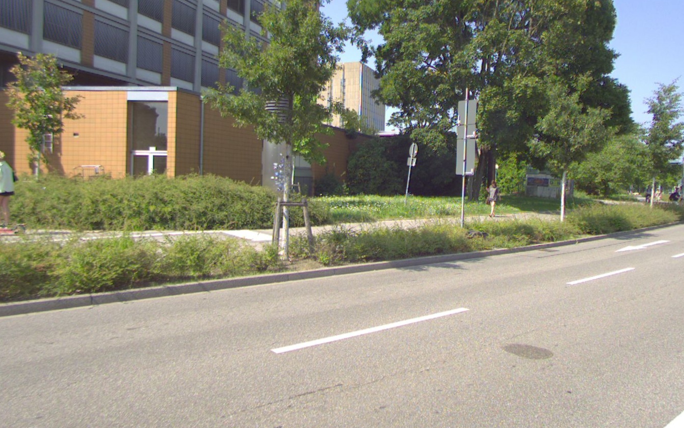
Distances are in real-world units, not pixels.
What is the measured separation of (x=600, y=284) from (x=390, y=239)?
4104 mm

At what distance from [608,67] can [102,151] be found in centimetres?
2528

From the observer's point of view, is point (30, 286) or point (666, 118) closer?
point (30, 286)

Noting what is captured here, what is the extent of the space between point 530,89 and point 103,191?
18.6 metres

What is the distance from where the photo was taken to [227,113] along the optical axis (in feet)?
29.9

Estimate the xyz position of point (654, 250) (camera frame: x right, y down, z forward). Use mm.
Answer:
(8320, 920, 13390)

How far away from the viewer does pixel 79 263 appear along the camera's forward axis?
678 cm

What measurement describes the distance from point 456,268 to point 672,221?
64.3 feet

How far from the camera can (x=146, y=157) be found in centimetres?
2340

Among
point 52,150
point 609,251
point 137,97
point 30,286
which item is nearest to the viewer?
point 30,286

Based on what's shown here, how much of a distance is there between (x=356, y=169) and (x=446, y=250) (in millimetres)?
24435

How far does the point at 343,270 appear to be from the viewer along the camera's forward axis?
925cm

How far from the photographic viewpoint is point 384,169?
118 ft

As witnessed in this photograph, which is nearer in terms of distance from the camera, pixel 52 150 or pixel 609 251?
pixel 609 251

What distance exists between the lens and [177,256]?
7.78 meters

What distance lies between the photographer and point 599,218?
1793cm

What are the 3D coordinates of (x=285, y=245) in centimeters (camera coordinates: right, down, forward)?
(-99, 51, 885)

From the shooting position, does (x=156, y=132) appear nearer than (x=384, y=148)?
Yes

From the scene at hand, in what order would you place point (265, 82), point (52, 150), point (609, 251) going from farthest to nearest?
point (52, 150) > point (609, 251) > point (265, 82)

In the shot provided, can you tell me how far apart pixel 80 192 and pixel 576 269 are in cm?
1250

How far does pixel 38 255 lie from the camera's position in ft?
24.0

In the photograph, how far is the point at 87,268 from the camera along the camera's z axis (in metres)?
6.85

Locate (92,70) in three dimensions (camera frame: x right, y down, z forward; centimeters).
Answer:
(-1540, -849, 3103)
